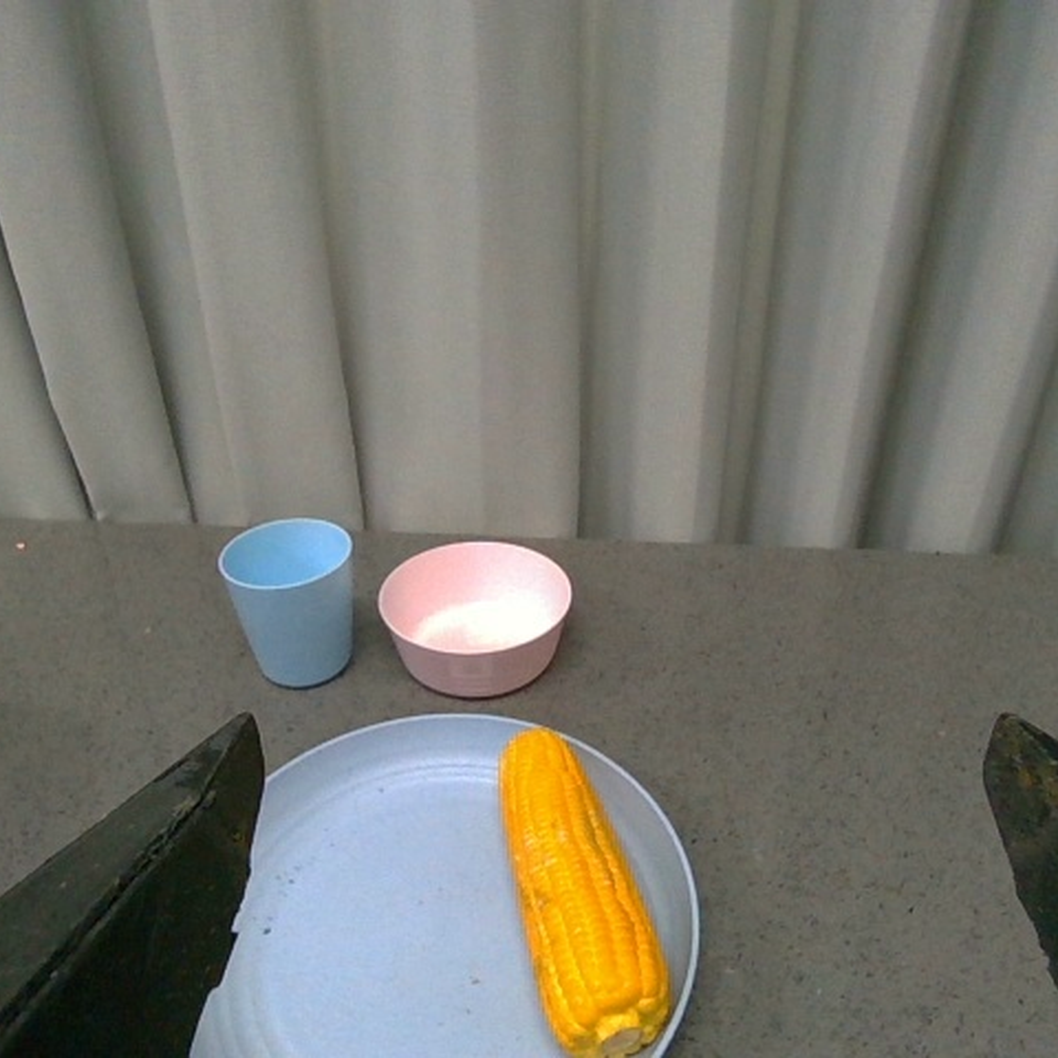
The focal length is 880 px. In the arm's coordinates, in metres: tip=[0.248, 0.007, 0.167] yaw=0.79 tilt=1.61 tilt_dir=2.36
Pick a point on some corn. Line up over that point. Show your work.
Corn: pixel (594, 946)
Spot straight below the gripper: below the picture
Gap right in the picture ~ 0.007 m
Gap up in the picture ~ 0.144 m
Picture right, in the arm's axes = (cos(yaw), sin(yaw)) = (cos(0.79), sin(0.79)) = (0.704, 0.710)
Picture up, in the arm's axes = (-sin(yaw), cos(yaw)) = (-0.710, 0.704)
Move = gap right * picture right + gap up * picture up = 0.007 * (0.704, 0.710) + 0.144 * (-0.710, 0.704) = (-0.097, 0.106) m
New position = tip + move = (0.248, 0.007) + (-0.097, 0.106) = (0.151, 0.113) m
Distance to move = sqrt((-0.097)**2 + 0.106**2) = 0.144 m
Lined up to begin with (within 0.02 m)? 0.144 >= 0.02, so no
